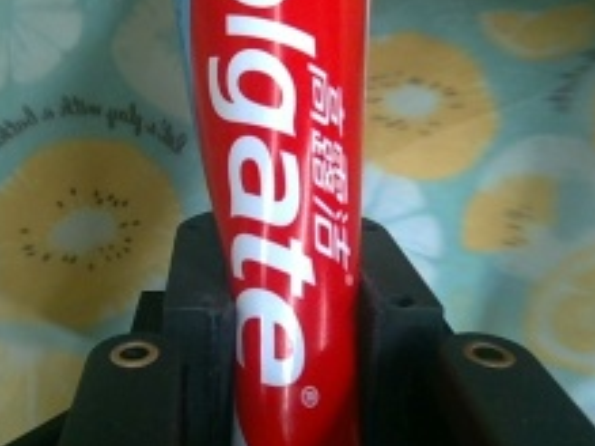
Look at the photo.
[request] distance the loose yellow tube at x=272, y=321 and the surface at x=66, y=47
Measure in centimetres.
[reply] No loose yellow tube in view, so I can't say.
